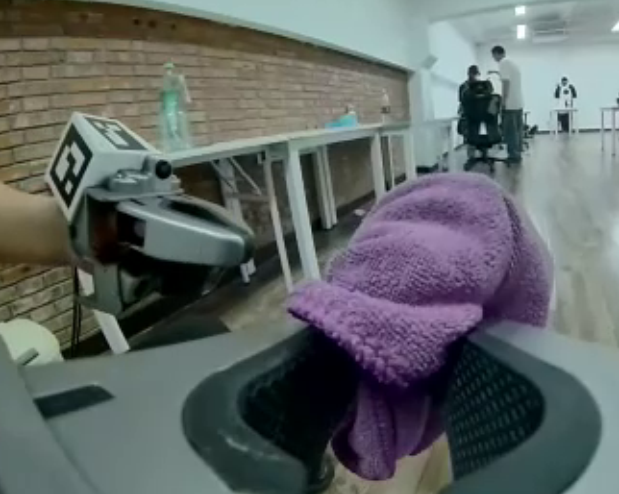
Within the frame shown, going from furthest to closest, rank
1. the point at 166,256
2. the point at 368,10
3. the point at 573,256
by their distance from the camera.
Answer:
1. the point at 368,10
2. the point at 573,256
3. the point at 166,256

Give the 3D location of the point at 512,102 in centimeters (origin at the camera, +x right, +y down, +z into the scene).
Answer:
(260.0, -180.3, 283.5)

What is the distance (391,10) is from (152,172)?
3416mm

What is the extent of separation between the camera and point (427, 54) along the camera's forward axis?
2.89 m

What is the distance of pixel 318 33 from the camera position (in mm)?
1790

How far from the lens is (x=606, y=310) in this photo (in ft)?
2.48

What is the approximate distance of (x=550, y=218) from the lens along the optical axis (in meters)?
1.55

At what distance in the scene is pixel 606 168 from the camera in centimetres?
215.0

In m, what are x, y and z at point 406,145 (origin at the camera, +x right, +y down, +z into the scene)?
(0.574, -0.606, 1.612)

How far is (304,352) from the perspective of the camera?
0.08 m

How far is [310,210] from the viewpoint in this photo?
85.40 inches

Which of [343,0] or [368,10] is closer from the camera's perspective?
[343,0]

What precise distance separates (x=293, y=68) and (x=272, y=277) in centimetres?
139.0

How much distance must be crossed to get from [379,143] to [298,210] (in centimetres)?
79.2

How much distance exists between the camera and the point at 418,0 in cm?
263.0

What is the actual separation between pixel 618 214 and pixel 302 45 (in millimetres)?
2603

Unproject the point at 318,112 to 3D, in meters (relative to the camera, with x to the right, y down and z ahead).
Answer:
(0.031, -1.010, 2.076)

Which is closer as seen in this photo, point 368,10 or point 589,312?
point 589,312

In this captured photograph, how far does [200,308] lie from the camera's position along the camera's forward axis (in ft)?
4.94

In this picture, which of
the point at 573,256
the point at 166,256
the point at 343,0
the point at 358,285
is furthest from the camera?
the point at 343,0

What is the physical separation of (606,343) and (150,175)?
1.22 m

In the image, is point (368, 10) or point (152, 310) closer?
point (152, 310)

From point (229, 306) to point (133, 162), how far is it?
1.31 m
